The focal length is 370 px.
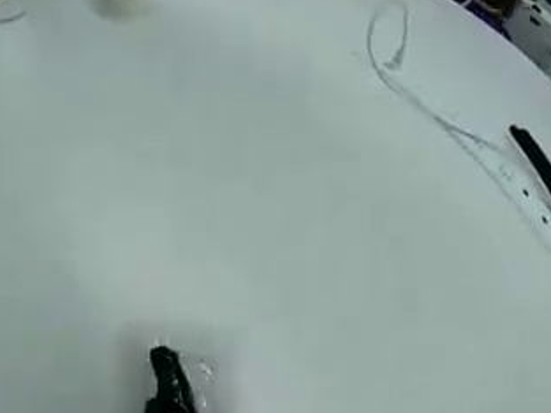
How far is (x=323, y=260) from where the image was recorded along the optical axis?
222mm

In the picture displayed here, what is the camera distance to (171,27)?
36.5 centimetres

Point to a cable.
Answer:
(451,127)

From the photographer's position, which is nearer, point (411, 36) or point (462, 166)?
point (462, 166)

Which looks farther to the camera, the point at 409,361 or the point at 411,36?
the point at 411,36

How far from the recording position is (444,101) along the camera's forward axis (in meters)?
0.38

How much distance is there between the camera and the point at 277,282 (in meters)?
0.21

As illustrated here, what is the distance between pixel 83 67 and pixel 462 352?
0.38 meters

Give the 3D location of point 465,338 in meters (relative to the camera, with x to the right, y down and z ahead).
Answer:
(0.131, 0.077, 0.214)

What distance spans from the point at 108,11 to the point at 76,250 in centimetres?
33.2

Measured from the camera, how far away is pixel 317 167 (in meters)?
0.27

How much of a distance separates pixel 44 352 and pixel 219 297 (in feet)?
0.32

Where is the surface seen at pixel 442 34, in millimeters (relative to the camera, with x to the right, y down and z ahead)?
(299, -296, 541)

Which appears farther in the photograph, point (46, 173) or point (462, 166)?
point (462, 166)

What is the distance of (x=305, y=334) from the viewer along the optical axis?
192 millimetres

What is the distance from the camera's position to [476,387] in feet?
0.64

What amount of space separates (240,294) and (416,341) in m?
0.11

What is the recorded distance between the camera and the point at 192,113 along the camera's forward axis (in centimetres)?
27.9
